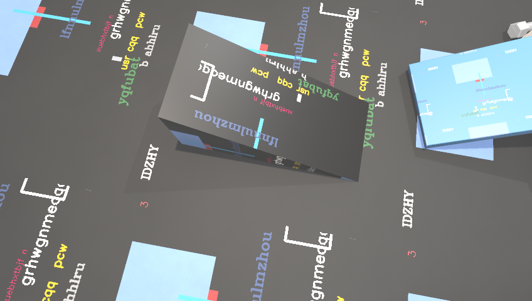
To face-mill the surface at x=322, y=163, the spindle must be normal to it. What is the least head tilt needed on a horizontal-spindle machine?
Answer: 67 deg.
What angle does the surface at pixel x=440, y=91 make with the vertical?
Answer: 68 deg.
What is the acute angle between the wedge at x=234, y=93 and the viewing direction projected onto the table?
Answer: 82 deg.
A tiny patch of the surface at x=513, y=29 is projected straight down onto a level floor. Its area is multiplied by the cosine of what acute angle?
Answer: 90 deg.
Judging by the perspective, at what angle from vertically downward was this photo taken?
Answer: 15 deg.
